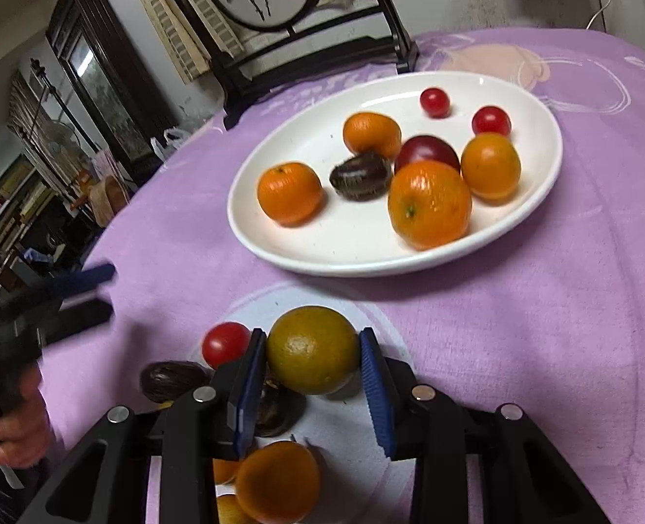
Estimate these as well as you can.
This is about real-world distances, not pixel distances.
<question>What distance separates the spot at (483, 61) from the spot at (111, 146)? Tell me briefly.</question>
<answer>Approximately 2.038 m.</answer>
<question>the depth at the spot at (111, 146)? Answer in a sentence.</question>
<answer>I'd estimate 1.483 m.</answer>
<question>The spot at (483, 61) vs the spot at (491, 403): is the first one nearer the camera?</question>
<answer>No</answer>
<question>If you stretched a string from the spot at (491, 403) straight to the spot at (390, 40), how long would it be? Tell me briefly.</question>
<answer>0.468 m</answer>
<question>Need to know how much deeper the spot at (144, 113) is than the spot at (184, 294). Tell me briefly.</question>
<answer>About 0.986 m.</answer>
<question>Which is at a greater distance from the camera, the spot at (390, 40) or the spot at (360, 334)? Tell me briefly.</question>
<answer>the spot at (390, 40)</answer>
